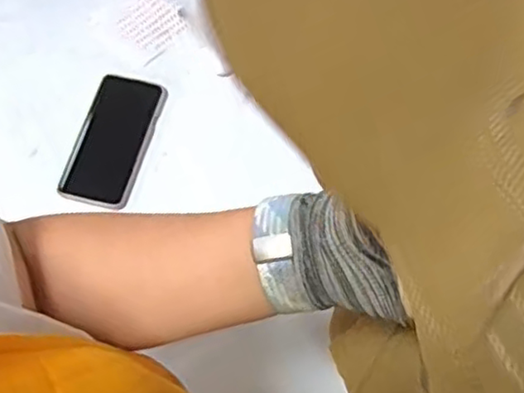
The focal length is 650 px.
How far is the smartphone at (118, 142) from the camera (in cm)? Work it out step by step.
Opposite edges: (136, 79), (89, 204)
Actual size across the view ≈ 15.7 cm
Size in the image = √((136 - 89)² + (204 - 79)²) = 134 px
Depth = focal length × actual size / size in the image = 650 × 15.7 / 134 = 76.2 cm
